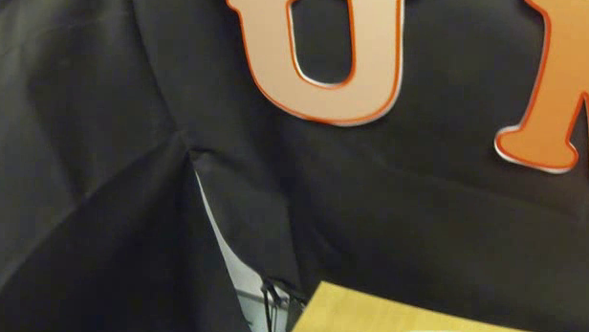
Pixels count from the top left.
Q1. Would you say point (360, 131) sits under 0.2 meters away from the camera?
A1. no

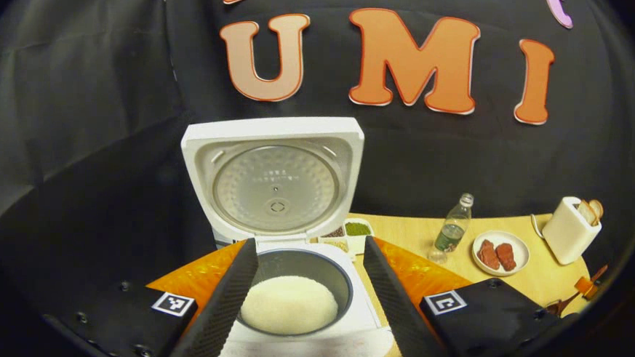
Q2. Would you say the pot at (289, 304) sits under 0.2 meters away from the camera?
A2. no

